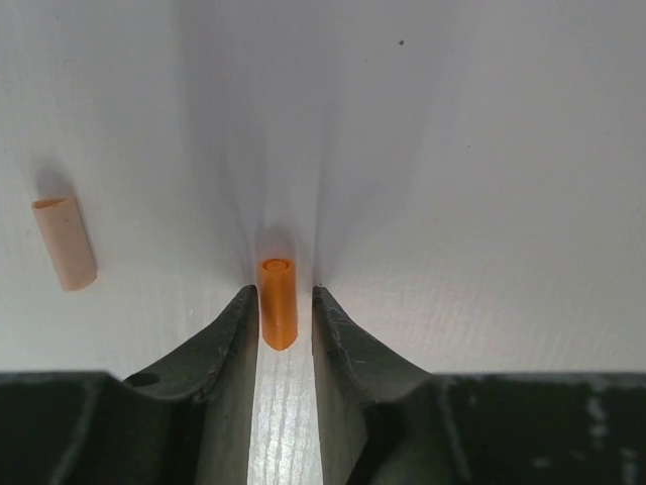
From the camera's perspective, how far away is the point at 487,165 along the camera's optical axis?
0.14 meters

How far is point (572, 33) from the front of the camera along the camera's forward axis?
124 mm

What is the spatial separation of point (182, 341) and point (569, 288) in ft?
0.47

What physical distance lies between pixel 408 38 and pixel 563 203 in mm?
73

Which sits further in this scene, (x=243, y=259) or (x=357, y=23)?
(x=243, y=259)

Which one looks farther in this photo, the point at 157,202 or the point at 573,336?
the point at 573,336

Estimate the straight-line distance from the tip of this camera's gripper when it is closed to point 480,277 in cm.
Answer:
6.9

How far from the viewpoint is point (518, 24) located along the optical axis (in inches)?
4.82

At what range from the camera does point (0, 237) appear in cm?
14.0

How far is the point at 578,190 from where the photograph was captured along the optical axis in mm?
143

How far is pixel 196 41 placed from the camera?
11.9 centimetres

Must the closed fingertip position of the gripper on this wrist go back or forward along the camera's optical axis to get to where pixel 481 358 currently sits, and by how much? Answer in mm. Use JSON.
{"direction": "forward", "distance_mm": 21}

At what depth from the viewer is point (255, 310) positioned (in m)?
0.13

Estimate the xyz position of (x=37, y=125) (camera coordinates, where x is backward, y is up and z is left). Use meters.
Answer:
(-0.126, 0.036, 0.088)

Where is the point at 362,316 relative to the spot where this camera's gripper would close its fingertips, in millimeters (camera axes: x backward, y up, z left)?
(-11, -9, -28)

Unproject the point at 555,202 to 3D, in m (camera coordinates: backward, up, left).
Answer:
(-0.145, 0.013, -0.074)

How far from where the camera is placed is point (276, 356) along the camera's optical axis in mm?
166

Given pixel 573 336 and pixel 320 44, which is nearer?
pixel 320 44

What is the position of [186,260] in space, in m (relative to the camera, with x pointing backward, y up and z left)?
(-0.147, -0.006, 0.048)

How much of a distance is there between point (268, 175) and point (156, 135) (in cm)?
3.6

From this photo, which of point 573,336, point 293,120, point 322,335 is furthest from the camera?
point 573,336

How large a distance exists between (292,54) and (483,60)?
0.05 meters

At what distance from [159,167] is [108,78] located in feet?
0.10

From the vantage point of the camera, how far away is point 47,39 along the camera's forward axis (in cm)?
11.6

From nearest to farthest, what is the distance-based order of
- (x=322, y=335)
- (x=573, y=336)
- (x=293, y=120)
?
1. (x=322, y=335)
2. (x=293, y=120)
3. (x=573, y=336)

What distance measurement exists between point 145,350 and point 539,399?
15.6 centimetres

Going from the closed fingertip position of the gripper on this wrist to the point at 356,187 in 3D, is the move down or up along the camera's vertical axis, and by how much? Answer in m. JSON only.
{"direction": "up", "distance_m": 0.036}
